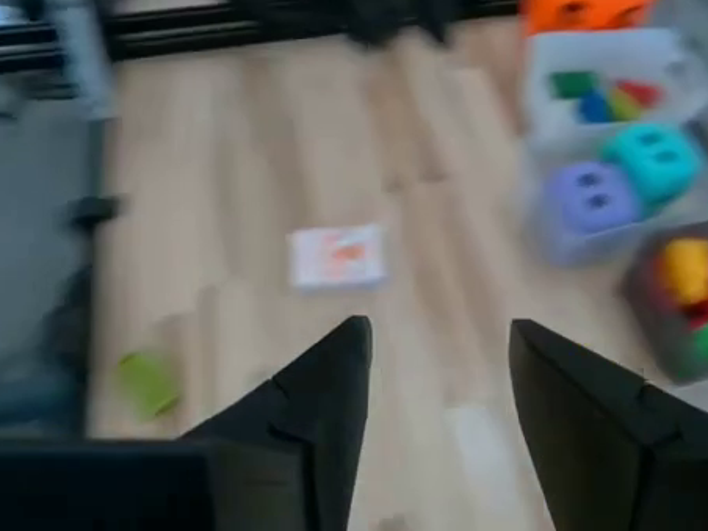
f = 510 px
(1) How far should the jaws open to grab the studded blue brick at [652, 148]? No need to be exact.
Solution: 92 mm
